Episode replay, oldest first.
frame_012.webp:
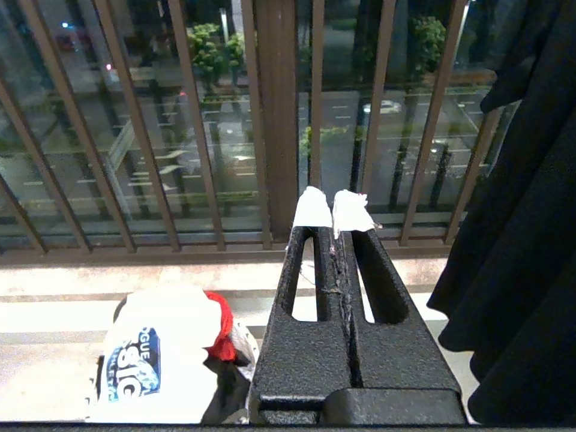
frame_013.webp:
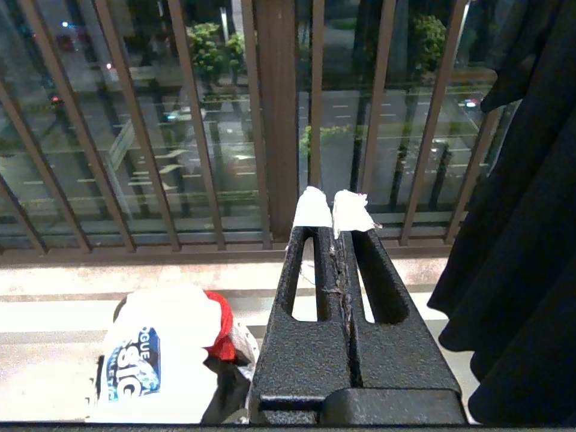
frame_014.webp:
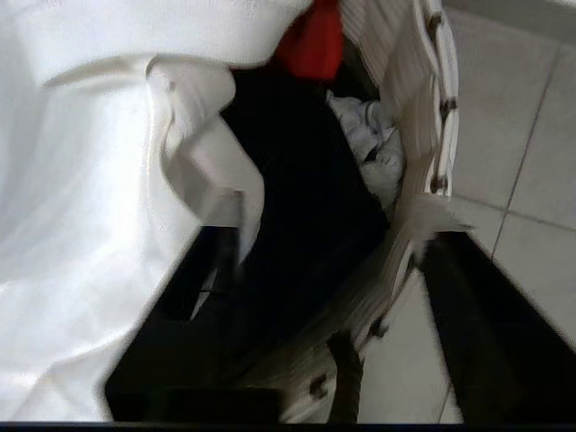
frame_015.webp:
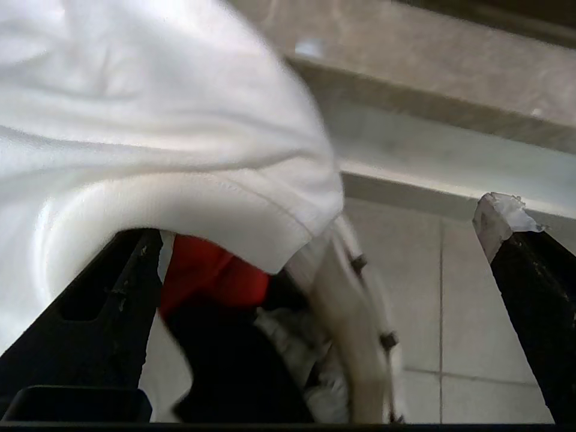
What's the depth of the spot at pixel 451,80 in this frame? About 33 centimeters.
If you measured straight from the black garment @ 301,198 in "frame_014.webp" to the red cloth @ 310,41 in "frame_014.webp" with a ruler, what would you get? Roughly 10 centimeters.
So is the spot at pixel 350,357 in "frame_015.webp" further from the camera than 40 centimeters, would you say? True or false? false
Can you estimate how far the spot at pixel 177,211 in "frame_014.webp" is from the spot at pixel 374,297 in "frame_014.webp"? Roughly 10 centimeters in a straight line.
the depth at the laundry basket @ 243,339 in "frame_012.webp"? Estimated at 89 centimeters.
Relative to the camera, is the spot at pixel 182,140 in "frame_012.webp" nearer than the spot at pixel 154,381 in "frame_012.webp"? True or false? false
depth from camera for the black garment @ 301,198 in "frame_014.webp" It's about 19 centimeters away.
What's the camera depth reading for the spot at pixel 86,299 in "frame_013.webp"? I'd say 109 centimeters.
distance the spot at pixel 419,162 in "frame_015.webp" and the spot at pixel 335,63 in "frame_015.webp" Straight line: 21 centimeters.
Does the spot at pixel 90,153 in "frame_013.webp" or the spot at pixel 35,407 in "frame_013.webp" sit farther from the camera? The spot at pixel 35,407 in "frame_013.webp" is farther.
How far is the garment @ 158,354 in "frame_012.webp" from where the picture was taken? The depth is 78 centimeters.
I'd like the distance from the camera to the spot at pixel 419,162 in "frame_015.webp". Looks like 48 centimeters.
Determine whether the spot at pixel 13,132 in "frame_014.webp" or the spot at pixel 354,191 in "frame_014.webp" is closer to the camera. The spot at pixel 13,132 in "frame_014.webp" is in front.
